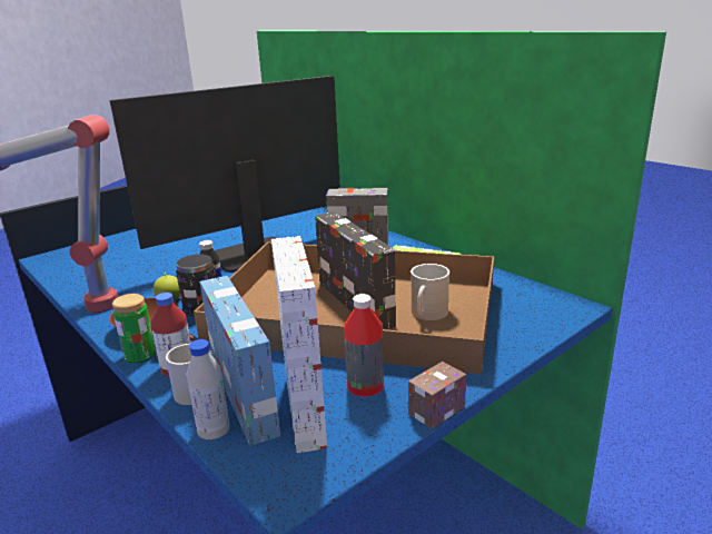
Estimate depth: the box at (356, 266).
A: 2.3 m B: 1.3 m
B
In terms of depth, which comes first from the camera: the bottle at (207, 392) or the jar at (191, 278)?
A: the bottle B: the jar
A
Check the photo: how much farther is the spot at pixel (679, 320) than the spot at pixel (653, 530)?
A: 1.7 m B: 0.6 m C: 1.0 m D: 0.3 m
C
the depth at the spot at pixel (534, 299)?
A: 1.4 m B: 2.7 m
A
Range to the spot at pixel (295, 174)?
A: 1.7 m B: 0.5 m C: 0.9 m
A
